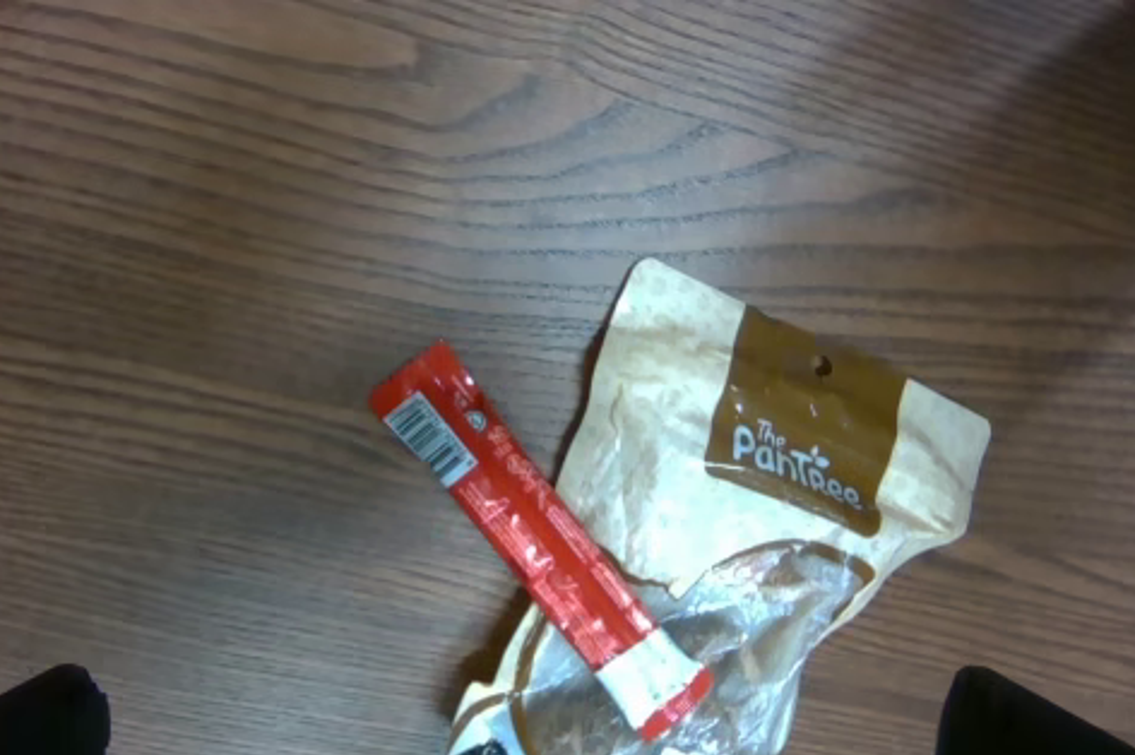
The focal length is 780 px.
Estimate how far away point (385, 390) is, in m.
0.271
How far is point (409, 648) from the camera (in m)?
0.297
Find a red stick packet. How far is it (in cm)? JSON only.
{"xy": [429, 405], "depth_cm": 27.0}
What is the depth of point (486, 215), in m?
0.263
